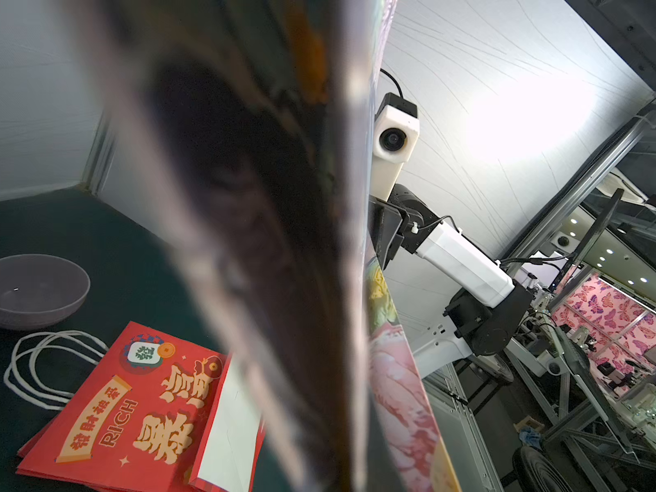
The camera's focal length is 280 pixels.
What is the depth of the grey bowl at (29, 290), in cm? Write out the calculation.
Actual size: about 11.5 cm
Opposite edges: (30, 253), (30, 330)
Size in pixels = 330 - 253 = 77 px
Distance = focal length * actual size / size in pixels = 280 * 11.5 / 77 = 41.8 cm
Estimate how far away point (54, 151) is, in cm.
58.9
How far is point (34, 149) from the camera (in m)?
0.553
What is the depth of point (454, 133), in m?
0.667
